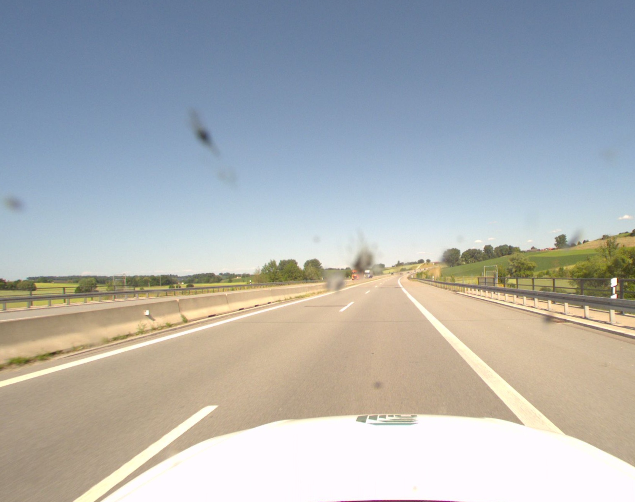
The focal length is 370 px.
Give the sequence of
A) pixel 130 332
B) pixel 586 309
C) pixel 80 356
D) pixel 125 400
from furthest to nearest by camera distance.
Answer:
pixel 586 309 → pixel 130 332 → pixel 80 356 → pixel 125 400

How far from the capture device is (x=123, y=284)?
35.3 m

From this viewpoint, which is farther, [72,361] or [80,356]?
[80,356]

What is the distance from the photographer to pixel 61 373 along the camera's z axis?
6934mm

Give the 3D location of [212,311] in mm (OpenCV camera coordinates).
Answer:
(-3933, 2391, 15455)

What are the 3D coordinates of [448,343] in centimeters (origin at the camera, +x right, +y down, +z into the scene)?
(294, 202, 787)

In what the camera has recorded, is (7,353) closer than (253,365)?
No

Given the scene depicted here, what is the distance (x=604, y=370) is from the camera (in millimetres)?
5007

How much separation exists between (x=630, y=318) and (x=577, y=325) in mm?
1563

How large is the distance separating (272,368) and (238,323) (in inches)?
289

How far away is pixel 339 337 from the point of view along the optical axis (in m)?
9.34

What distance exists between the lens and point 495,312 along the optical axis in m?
13.7

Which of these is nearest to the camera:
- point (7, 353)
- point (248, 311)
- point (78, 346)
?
point (7, 353)

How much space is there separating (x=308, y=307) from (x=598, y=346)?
45.0 ft

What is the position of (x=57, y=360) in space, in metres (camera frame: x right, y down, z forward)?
(-4.88, 2.11, 8.07)

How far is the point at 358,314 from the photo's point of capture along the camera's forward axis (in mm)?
14884

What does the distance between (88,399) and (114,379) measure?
976 millimetres

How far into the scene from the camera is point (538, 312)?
41.0ft

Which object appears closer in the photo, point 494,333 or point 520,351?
point 520,351

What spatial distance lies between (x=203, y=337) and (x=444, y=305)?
38.8 feet

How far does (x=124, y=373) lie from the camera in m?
6.65

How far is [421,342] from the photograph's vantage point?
8.06 meters

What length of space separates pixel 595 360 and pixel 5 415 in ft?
27.2
